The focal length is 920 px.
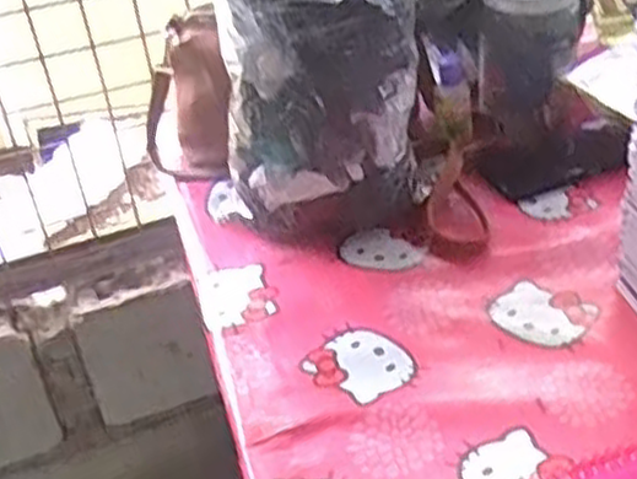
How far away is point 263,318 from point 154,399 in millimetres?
480

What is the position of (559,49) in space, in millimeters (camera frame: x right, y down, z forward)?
(242, -191, 915)

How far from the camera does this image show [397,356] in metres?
0.732

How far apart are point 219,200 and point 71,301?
0.310m

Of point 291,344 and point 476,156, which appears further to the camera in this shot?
point 476,156

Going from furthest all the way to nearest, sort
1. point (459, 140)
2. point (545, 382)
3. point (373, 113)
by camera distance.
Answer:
point (459, 140) → point (373, 113) → point (545, 382)

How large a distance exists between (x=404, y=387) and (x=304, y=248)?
7.54 inches

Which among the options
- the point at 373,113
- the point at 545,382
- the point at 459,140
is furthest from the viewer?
the point at 459,140

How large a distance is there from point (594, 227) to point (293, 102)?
0.297 meters

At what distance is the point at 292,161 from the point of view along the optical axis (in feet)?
2.674

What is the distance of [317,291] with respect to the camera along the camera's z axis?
79.7 cm

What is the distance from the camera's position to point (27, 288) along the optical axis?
1126mm

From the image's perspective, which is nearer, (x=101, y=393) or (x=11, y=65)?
(x=11, y=65)

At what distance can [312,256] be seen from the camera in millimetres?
841

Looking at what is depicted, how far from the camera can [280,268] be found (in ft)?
2.704

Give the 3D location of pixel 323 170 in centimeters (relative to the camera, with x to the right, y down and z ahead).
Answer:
(0.4, -6.1, 80.9)

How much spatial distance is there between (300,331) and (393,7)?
27.4 centimetres

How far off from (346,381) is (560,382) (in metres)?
0.163

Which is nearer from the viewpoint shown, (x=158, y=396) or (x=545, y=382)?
(x=545, y=382)

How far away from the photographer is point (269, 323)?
30.64 inches

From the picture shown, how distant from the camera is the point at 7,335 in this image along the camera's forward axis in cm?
110.4

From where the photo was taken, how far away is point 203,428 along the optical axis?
48.35 inches

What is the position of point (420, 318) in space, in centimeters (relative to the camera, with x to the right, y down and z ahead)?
(8.4, 6.5, 76.0)
